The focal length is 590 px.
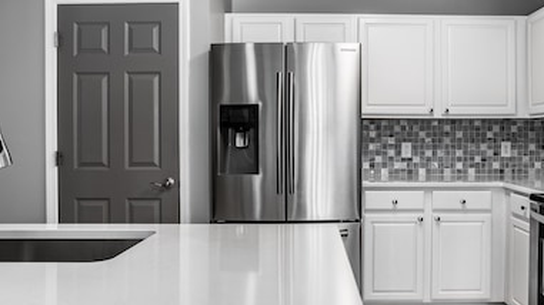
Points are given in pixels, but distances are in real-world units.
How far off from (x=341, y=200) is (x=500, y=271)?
1284mm

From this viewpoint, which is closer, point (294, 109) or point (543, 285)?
point (543, 285)

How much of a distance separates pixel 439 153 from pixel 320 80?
137 centimetres

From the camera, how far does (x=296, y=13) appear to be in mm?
4343

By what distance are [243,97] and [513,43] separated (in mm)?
1954

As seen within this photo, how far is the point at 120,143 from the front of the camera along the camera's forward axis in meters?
3.67

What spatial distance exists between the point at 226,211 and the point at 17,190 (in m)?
1.29

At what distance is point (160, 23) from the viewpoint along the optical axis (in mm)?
3612

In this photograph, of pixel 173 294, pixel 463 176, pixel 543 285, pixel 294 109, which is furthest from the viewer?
pixel 463 176

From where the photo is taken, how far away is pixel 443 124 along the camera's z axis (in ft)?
14.3

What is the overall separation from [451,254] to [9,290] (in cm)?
319

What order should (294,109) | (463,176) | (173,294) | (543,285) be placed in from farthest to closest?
(463,176)
(294,109)
(543,285)
(173,294)

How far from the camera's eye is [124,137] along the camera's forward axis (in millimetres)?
3663

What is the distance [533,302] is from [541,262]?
0.85ft

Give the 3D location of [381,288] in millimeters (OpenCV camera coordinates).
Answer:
(744, 916, 3948)

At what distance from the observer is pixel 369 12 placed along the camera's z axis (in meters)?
4.37

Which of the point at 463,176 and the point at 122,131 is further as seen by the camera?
the point at 463,176

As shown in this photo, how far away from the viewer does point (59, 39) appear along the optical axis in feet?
12.0

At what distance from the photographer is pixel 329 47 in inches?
139

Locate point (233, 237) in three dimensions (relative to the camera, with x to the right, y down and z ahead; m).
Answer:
(-0.12, 0.26, 1.87)

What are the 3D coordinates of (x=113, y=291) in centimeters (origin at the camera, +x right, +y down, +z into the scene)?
(-32, 28, 126)

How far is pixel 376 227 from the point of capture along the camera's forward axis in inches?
155

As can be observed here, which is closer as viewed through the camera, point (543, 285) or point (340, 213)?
point (543, 285)
